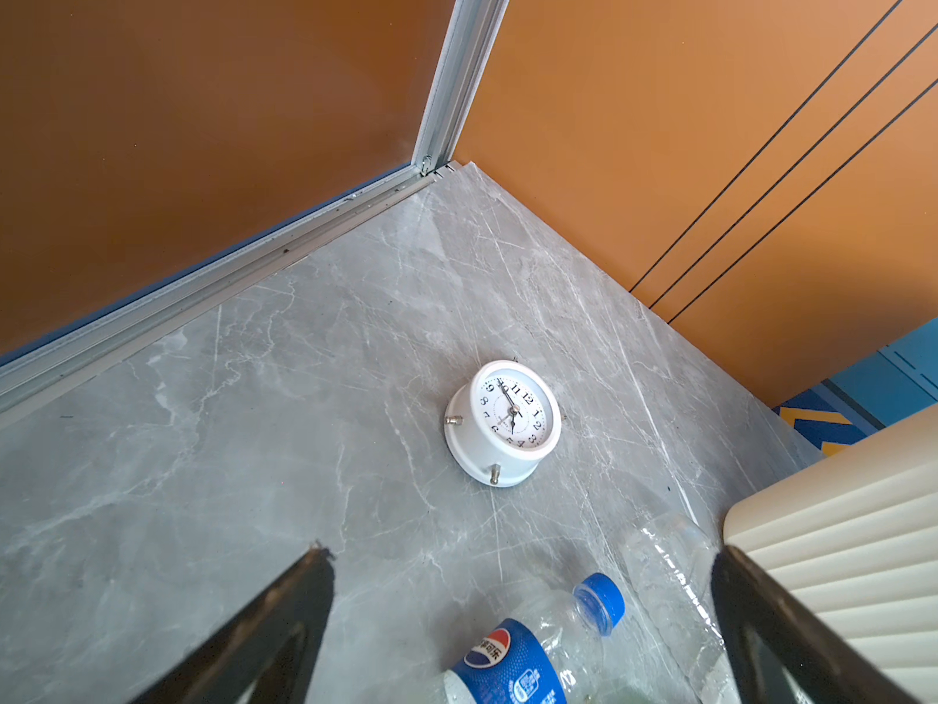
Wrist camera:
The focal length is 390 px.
Decreasing the gripper's distance from the white alarm clock requires a lateral move to the left.
Toward the white alarm clock, the label must move in the image in this vertical direction: up.
The depth of the white alarm clock relative to the label, from the camera's perspective: farther.
